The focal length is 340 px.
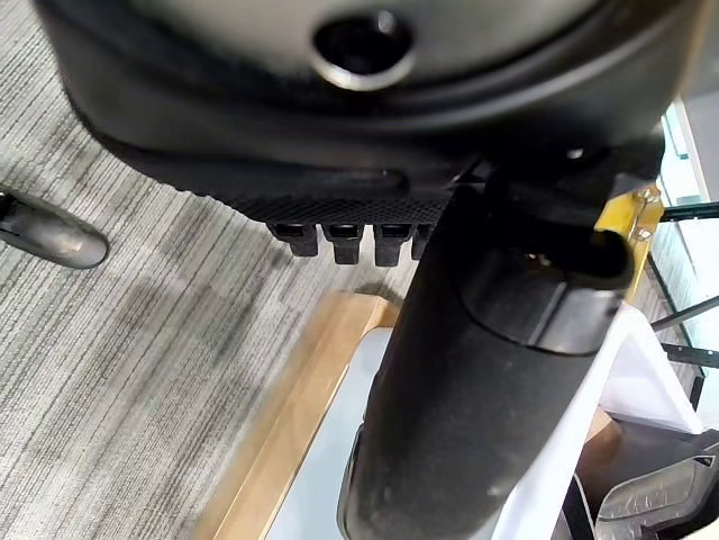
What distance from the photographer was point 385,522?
7.7 centimetres

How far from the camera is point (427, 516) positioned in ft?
0.246

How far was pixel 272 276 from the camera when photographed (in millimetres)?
546

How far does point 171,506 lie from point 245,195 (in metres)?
0.604

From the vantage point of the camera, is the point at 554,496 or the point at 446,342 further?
the point at 554,496

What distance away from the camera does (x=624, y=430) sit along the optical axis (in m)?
0.388

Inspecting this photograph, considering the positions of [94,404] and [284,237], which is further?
[94,404]

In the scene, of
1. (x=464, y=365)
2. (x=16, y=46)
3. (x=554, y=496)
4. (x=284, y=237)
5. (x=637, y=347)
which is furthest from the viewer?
(x=16, y=46)

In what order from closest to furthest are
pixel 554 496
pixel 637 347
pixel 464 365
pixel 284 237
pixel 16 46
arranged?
pixel 464 365 < pixel 284 237 < pixel 554 496 < pixel 637 347 < pixel 16 46

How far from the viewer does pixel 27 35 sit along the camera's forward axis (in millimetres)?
389

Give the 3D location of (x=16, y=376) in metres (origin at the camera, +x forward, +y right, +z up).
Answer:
(0.402, -0.435, -0.111)

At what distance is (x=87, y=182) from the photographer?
0.431 m

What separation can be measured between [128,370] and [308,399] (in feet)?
0.803

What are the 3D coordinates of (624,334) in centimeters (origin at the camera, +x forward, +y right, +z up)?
(24.2, 17.7, -3.6)

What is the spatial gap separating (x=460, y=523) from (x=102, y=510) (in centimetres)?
59.4

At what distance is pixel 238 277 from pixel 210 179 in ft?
1.602

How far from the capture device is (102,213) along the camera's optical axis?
1.440 ft

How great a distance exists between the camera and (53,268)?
0.419m

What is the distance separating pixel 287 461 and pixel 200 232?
1.143 feet

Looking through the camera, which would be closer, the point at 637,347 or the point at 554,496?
the point at 554,496

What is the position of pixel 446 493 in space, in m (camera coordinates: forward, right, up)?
(0.071, 0.015, -0.044)

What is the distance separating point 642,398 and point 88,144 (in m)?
0.714

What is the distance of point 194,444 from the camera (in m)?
0.501
